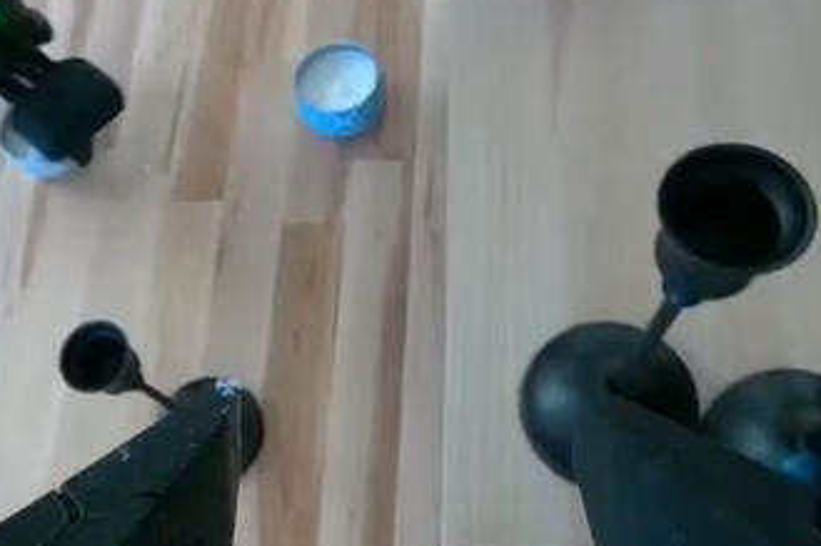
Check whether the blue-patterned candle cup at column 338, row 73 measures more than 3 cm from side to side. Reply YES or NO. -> YES
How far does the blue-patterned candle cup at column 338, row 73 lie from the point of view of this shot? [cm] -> approx. 56.2 cm
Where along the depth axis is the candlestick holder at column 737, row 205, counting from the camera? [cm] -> approx. 17.8 cm
